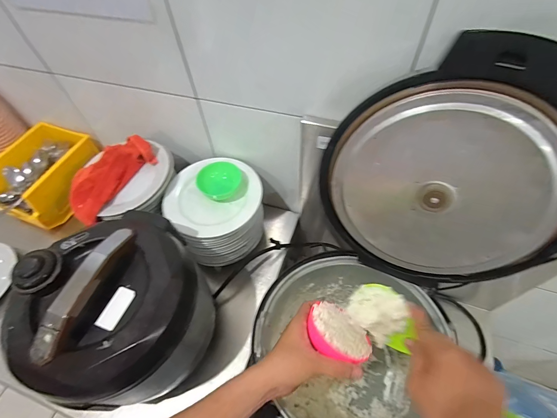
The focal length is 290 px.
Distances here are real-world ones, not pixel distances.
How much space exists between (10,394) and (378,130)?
197.0 centimetres

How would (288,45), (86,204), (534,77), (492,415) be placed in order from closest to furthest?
(492,415) < (534,77) < (288,45) < (86,204)

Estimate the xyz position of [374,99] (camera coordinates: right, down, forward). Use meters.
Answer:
(0.138, -0.157, 0.418)

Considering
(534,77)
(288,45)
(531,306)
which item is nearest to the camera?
(534,77)

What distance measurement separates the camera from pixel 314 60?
1.947 ft

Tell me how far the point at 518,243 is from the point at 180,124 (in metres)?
0.772

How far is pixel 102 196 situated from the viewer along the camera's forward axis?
651 mm

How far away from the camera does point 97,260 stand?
449 mm

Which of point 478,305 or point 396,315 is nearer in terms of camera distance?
point 396,315

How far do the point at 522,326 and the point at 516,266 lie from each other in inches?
34.99

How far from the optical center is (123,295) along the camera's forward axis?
0.457 meters

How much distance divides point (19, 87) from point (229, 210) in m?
0.832

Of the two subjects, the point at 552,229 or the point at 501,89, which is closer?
the point at 501,89

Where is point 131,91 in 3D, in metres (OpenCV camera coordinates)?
(-0.369, -0.297, 0.732)

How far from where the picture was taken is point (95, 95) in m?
0.775

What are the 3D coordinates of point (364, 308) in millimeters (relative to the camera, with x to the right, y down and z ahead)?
(122, 141, 414)

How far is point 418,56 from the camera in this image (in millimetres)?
414

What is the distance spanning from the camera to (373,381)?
71.8cm

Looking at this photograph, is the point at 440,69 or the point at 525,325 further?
the point at 525,325

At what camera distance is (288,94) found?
23.89 inches

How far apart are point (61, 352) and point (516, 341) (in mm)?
1464

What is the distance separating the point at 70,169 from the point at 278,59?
67.1cm

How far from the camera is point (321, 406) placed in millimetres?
632
